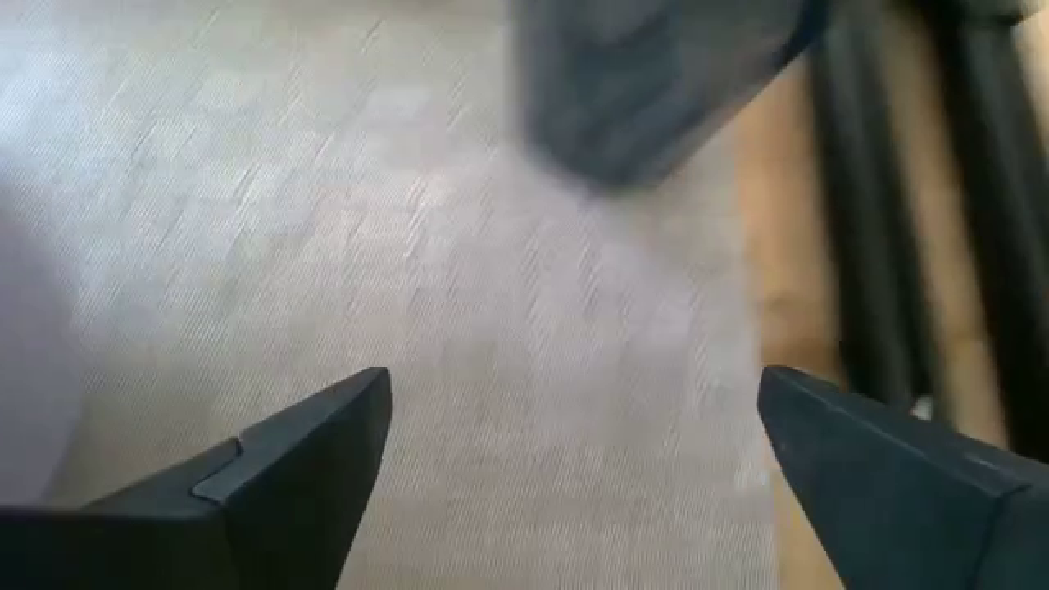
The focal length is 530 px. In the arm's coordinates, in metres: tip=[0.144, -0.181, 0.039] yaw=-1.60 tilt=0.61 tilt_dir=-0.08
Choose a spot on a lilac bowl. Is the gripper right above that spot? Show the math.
Lilac bowl: pixel (25, 354)
Going straight down, the gripper lands at: (557, 402)
Gap right in the picture ≈ -0.159 m
Gap up in the picture ≈ 0.012 m
Picture right, in the arm's axes = (cos(yaw), sin(yaw)) = (cos(-1.60), sin(-1.60)) = (-0.029, -1.000)
Picture up, in the arm's axes = (-sin(yaw), cos(yaw)) = (1.000, -0.029)
Move = gap right × picture right + gap up × picture up = -0.159 × (-0.029, -1.000) + 0.012 × (1.000, -0.029) = (0.017, 0.159) m
Goal = tip + move = (0.144, -0.181) + (0.017, 0.159) = (0.161, -0.022) m
Distance to move = √(0.017² + 0.159²) = 0.160 m
Lined up (within 0.02 m)? 0.160 ≥ 0.02, so no
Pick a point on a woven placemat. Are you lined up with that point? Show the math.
Woven placemat: pixel (492, 328)
Going straight down, the gripper lands at: (557, 402)
Gap right in the picture ≈ -0.021 m
Gap up in the picture ≈ 0.023 m
Picture right, in the arm's axes = (cos(yaw), sin(yaw)) = (cos(-1.60), sin(-1.60)) = (-0.029, -1.000)
Picture up, in the arm's axes = (-sin(yaw), cos(yaw)) = (1.000, -0.029)
Move = gap right × picture right + gap up × picture up = -0.021 × (-0.029, -1.000) + 0.023 × (1.000, -0.029) = (0.024, 0.020) m
Goal = tip + move = (0.144, -0.181) + (0.024, 0.020) = (0.168, -0.161) m
Distance to move = √(0.024² + 0.020²) = 0.031 m
Lined up (within 0.02 m)? 0.031 ≥ 0.02, so no
